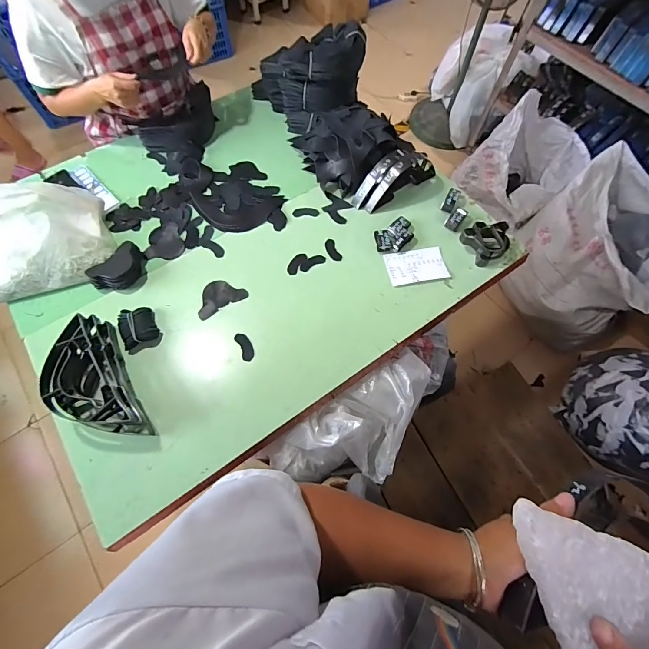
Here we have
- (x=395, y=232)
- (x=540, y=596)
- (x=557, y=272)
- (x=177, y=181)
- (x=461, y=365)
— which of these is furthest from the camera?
(x=461, y=365)

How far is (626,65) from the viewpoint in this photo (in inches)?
47.73

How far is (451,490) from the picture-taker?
1.308 m

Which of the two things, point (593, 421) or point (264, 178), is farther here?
point (593, 421)

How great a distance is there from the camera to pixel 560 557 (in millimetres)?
312

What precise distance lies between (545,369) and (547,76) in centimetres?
139.7

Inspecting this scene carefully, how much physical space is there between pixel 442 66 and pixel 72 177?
6.445 ft

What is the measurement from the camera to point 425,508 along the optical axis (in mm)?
1313

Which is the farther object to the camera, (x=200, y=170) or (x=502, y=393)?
(x=502, y=393)

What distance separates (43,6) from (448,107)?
1.955m

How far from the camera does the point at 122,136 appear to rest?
1.100m

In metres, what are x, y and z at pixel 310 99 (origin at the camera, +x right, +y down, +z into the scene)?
(-0.040, -0.662, 1.021)

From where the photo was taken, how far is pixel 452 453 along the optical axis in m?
1.314

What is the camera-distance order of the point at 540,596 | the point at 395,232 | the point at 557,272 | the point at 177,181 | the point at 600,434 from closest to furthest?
the point at 540,596
the point at 395,232
the point at 177,181
the point at 600,434
the point at 557,272

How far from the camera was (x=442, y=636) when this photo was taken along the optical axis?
0.664 ft

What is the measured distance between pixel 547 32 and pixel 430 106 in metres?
0.794

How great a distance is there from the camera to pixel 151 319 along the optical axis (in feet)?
2.734

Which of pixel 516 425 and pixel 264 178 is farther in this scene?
pixel 516 425

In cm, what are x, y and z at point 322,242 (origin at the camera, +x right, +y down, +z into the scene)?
(-0.4, -22.4, 94.4)

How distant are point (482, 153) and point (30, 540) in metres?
2.312

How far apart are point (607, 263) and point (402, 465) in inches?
43.89

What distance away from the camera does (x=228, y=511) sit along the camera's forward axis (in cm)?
26.2

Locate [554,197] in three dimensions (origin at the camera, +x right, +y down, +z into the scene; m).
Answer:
(0.937, -0.518, 1.415)
